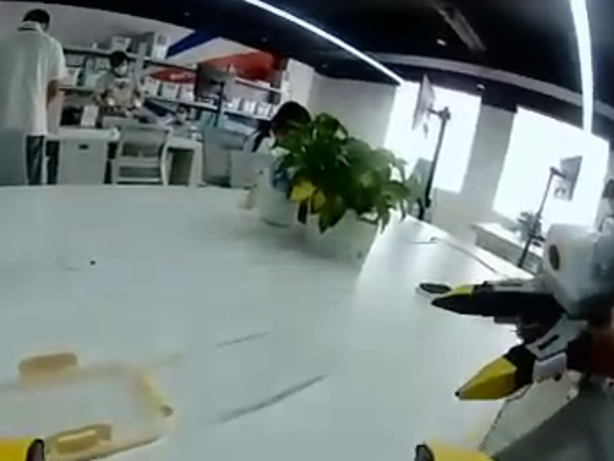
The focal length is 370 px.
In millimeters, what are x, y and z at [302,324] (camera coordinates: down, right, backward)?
(142, -5, -559)

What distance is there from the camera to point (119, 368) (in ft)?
1.11

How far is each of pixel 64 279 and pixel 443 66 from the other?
6237mm

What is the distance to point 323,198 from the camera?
0.85 m

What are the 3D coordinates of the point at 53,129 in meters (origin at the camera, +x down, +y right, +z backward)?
(-0.923, -2.062, -2.539)

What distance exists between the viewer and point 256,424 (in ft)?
1.07

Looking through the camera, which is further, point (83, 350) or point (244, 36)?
point (244, 36)

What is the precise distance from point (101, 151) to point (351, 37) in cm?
461.6

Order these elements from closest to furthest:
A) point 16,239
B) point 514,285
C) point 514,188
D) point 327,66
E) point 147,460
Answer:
1. point 147,460
2. point 514,285
3. point 16,239
4. point 514,188
5. point 327,66

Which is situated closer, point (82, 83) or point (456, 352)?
point (456, 352)

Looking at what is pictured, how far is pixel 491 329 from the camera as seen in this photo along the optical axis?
0.76 meters

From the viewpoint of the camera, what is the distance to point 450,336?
0.67m

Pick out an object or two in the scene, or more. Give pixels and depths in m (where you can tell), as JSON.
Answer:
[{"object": "clear plastic food container", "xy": [62, 408]}, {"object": "potted green plant", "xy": [334, 182], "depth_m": 0.865}, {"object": "white table", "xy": [205, 279], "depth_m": 0.613}]

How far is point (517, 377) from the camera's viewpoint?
0.24m

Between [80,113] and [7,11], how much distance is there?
2.24 meters

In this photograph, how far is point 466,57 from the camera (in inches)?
192.07

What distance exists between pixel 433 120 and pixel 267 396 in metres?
2.41

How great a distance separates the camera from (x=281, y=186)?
106.3 cm
